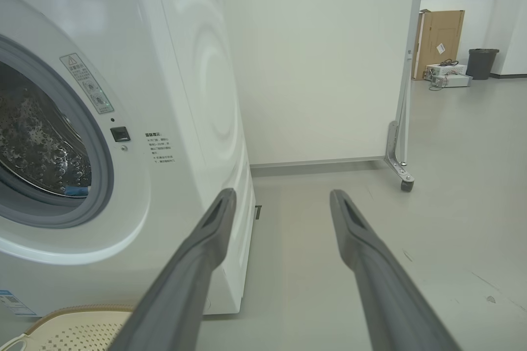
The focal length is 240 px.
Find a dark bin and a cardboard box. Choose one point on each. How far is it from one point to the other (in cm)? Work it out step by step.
Dark bin: pixel (480, 64), depth ≈ 223.3 cm
Cardboard box: pixel (438, 42), depth ≈ 237.6 cm
Gap in the image plane ≈ 41.7 cm
Depth gap = 237.6 - 223.3 = 14.3 cm
Straight-line distance = √(gap in the image plane² + depth gap²) = √(41.7² + 14.3²) = 44.1 cm
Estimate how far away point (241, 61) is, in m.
0.791
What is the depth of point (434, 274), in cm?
58.6
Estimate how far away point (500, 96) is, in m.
1.769
